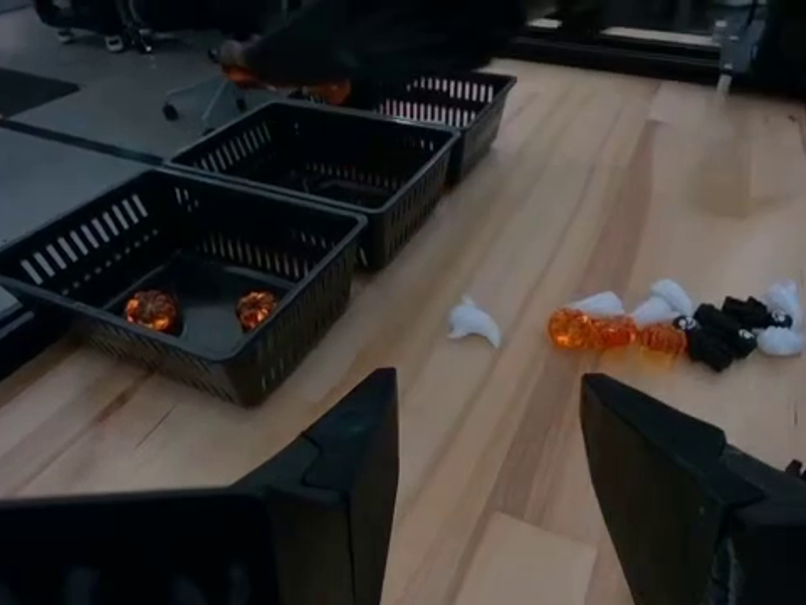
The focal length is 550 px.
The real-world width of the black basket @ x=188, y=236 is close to 15.6cm.
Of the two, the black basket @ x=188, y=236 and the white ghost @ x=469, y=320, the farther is the black basket.
